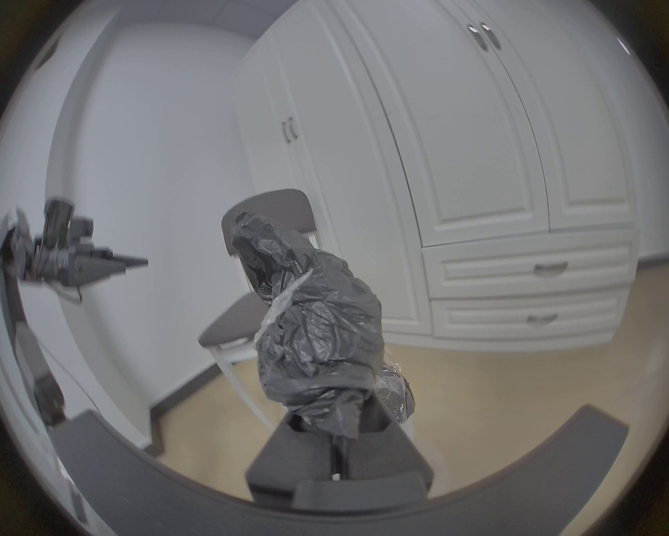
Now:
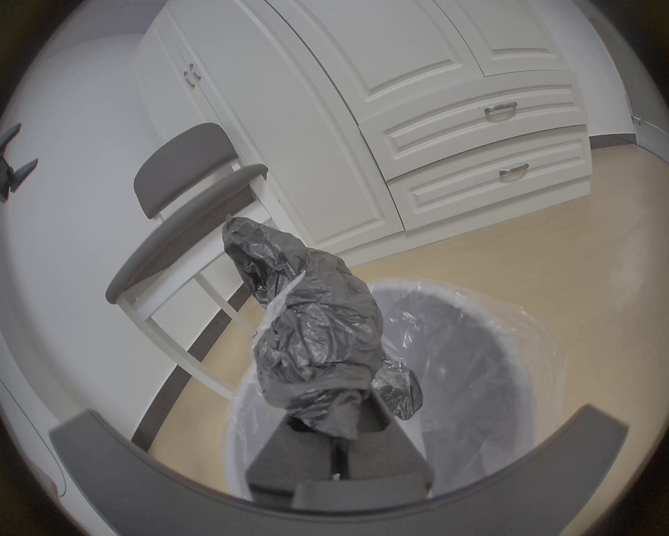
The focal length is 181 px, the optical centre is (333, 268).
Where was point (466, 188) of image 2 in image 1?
[495, 322]
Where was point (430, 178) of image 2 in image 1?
[466, 306]
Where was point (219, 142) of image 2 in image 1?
[303, 211]
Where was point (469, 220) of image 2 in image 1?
[489, 344]
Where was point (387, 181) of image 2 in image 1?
[430, 298]
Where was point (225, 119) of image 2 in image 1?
[312, 190]
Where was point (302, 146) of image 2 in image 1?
[371, 244]
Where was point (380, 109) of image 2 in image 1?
[445, 240]
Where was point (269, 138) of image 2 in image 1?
[346, 226]
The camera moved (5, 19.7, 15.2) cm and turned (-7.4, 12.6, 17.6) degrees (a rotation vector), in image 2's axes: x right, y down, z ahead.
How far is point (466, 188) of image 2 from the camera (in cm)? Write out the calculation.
Same point in image 1: (495, 322)
Lens distortion: too large to triangulate
Depth by eye ≈ 44.3 cm
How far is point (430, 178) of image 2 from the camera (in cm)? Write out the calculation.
Same point in image 1: (466, 306)
Lens distortion: too large to triangulate
Depth by eye ≈ 46.1 cm
